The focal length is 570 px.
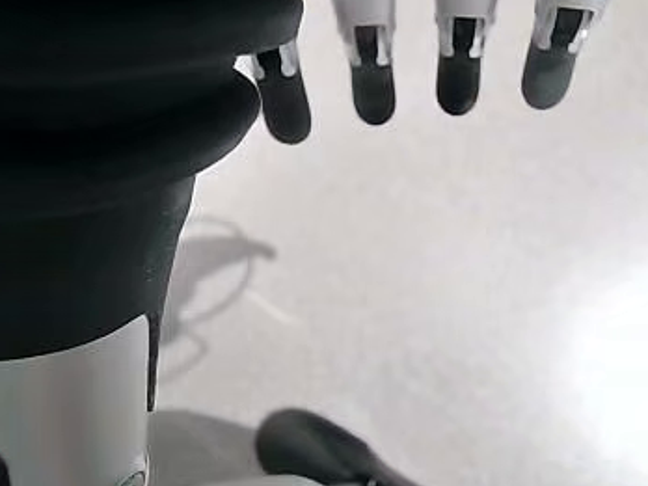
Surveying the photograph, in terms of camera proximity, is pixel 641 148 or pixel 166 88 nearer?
pixel 166 88

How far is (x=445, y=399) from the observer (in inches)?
21.40

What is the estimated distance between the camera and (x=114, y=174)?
6.4cm

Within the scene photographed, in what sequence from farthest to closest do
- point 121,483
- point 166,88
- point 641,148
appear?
point 641,148 → point 121,483 → point 166,88

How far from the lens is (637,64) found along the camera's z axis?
1.682 feet

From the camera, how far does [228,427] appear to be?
59.8cm

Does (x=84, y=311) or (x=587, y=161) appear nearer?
(x=84, y=311)

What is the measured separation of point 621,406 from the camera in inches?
19.90

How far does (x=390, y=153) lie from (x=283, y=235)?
13.6cm

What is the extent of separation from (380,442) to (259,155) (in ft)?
1.011

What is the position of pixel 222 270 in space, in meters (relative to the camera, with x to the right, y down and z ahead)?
(-0.099, 0.027, 0.610)

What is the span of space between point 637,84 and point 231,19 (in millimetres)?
565

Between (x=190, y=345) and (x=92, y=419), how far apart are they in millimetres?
543

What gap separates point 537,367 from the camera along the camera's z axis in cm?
52.4

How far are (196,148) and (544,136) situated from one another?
52.7 cm

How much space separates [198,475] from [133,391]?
55.6 centimetres

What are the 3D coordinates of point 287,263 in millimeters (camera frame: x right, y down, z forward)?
(-34, 20, 593)

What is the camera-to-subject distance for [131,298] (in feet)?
0.258

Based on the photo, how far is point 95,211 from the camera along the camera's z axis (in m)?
0.067

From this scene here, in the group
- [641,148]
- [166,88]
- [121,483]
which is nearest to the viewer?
[166,88]

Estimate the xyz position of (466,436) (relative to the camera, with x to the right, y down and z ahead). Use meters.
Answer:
(0.134, 0.180, 0.537)

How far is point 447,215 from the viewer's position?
1.815 ft

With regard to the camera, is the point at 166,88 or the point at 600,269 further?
the point at 600,269
